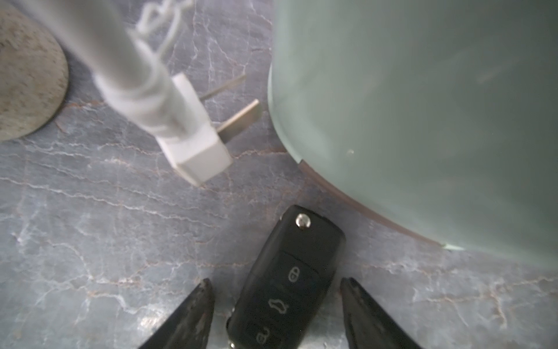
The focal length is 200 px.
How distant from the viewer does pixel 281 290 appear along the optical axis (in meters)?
0.080

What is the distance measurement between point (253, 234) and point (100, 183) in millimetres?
83

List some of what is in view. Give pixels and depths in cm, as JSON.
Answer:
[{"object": "car key", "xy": [297, 251], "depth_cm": 8.4}]

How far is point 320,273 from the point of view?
0.083 meters

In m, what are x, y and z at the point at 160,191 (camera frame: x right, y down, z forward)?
(-0.061, 0.008, 0.102)

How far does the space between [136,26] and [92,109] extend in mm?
50

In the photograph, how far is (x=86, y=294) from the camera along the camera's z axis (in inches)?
3.78

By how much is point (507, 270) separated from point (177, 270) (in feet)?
0.571

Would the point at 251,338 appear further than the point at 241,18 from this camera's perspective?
No

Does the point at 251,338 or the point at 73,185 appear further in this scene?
the point at 73,185

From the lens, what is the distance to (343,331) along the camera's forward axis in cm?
9.8

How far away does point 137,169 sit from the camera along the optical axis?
0.103 meters

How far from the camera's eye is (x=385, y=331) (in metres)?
0.061

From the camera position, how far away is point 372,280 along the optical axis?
101mm

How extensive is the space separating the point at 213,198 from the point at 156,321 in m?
0.062

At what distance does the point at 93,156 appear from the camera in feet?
0.337

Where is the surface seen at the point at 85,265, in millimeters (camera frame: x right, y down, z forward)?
(-96, 42, 97)
